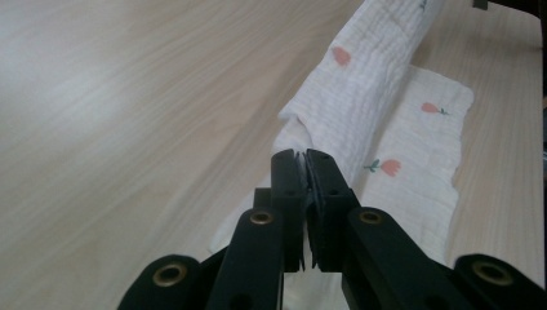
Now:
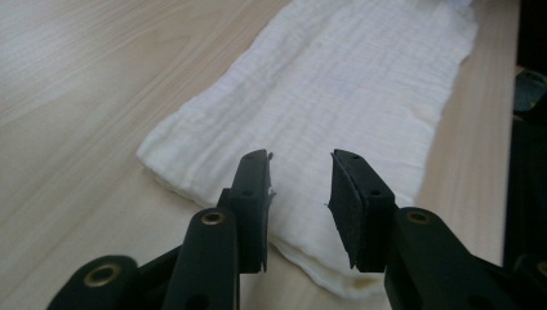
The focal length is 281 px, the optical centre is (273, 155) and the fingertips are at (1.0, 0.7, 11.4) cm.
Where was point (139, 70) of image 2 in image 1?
[202, 160]
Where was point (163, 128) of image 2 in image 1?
[228, 222]
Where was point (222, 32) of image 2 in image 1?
[269, 118]
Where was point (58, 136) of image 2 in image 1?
[142, 226]
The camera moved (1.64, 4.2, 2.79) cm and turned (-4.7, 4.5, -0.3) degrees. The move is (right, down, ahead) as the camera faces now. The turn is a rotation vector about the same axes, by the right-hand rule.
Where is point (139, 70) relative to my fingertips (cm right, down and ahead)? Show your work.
In image 1: (202, 160)
Lens distortion: small
With the camera's turn undone = (202, 160) rotated by (4.7, -4.5, 0.3) degrees = (178, 136)
Shift in y = 136 - 70 = 66 px
Pixels from centre = 136 - 155 = -19 px
Depth = (focal length × move down - pixels from centre × move ahead) / shift = (281 × 4.2 - (-19) × 2.79) / 66 = (1180.2 - (-53.01)) / 66 = 1233.21 / 66 = 18.7 cm
Right of the camera = (x - centre x) × depth / focal length = (139 - 273) × 18.7 / 281 = -8.9 cm
Down from the camera = (y - centre y) × depth / focal length = (70 - 155) × 18.7 / 281 = -5.7 cm
Offset = (right, down, depth) - fingertips = (-8.9, -5.7, 18.7) - (1.0, 0.7, 11.4) = (-9.9, -6.4, 7.3) cm
Between the fingers? no
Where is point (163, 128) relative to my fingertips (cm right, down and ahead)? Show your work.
In image 1: (228, 222)
Lens distortion: small
With the camera's turn undone = (228, 222) rotated by (4.7, -4.5, 0.3) degrees = (206, 199)
Shift in y = 199 - 128 = 71 px
Pixels from centre = 199 - 155 = 44 px
Depth = (focal length × move down - pixels from centre × move ahead) / shift = (281 × 4.2 - 44 × 2.79) / 71 = (1180.2 - 122.76) / 71 = 1057.44 / 71 = 14.9 cm
Right of the camera = (x - centre x) × depth / focal length = (163 - 273) × 14.9 / 281 = -5.8 cm
Down from the camera = (y - centre y) × depth / focal length = (128 - 155) × 14.9 / 281 = -1.4 cm
Offset = (right, down, depth) - fingertips = (-5.8, -1.4, 14.9) - (1.0, 0.7, 11.4) = (-6.8, -2.1, 3.5) cm
Between the fingers? no
